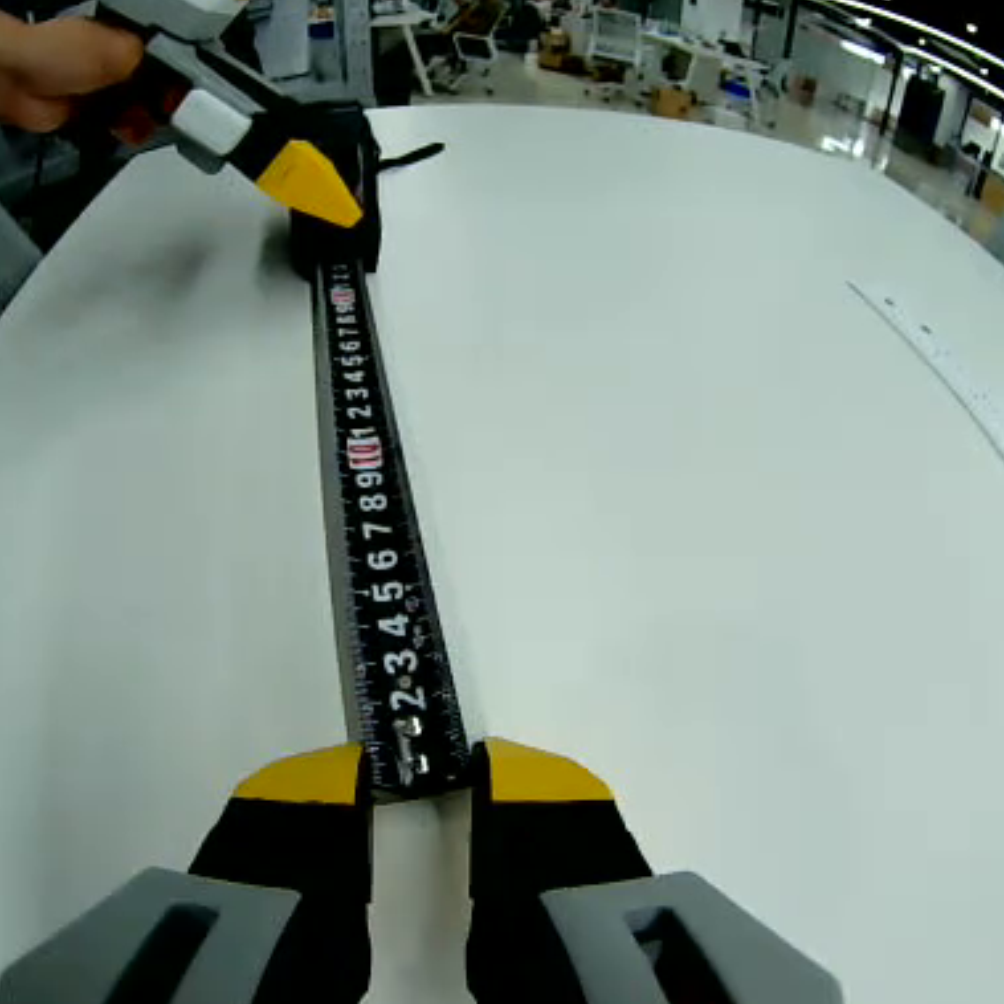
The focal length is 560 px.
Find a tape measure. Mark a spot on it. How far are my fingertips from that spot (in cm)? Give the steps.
Where the fingertips would meet: at (444, 726), depth ≈ 12.5 cm
Tape measure: at (409, 732), depth ≈ 11.3 cm
Forward = object depth − fingertip depth = 11.3 − 12.5 = -1.2 cm
Right of the fingertips ≈ -0.8 cm
Down from the fingertips ≈ -0.5 cm
Distance = √(forward² + right² + down²) = √((-1.2)² + (-0.8)² + (-0.5)²) = 1.5 cm
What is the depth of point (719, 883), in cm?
9.8
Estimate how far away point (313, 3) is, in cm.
86.4
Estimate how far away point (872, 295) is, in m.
0.297
